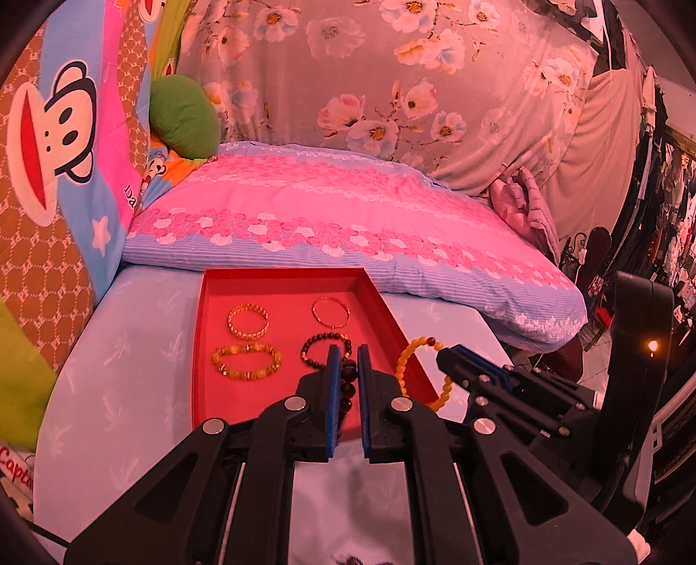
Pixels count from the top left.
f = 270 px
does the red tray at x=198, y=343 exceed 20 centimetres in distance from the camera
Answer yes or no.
Yes
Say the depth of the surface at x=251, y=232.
About 45.6 centimetres
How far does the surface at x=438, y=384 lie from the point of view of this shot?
About 32.7 centimetres
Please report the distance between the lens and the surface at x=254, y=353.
About 30.4 centimetres
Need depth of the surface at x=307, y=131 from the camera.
About 97.8 centimetres
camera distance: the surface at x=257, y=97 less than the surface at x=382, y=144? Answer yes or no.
Yes
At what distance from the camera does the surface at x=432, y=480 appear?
About 4.7 centimetres
